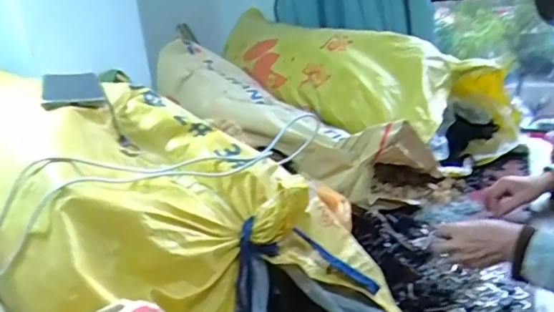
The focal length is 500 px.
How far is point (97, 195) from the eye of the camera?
1.605 ft

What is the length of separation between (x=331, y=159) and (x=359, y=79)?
14.55 inches

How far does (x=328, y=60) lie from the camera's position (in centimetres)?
132.1

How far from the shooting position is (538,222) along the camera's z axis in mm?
1002

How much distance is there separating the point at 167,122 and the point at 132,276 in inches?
9.49

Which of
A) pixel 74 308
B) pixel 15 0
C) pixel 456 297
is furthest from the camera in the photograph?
pixel 15 0

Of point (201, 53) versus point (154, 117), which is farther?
point (201, 53)

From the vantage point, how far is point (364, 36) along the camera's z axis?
1377mm

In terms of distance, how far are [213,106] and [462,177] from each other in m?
0.614

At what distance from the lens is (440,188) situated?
110.7cm

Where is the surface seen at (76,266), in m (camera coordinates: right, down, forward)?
(-0.180, 0.099, 0.446)

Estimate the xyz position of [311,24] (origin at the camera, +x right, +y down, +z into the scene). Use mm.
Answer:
(139, -526, 1986)

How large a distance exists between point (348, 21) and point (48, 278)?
1611 millimetres

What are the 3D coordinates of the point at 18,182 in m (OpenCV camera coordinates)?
(-0.273, 0.028, 0.525)

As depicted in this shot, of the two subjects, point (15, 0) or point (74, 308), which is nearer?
point (74, 308)

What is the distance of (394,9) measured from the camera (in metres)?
1.711

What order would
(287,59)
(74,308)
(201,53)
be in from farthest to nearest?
(287,59)
(201,53)
(74,308)

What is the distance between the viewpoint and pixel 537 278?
66.6cm

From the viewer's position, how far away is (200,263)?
0.497 metres

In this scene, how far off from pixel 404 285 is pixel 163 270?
0.423 meters

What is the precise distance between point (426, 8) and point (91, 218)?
1.440m

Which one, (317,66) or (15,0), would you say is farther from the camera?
(317,66)

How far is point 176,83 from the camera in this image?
1.234 m
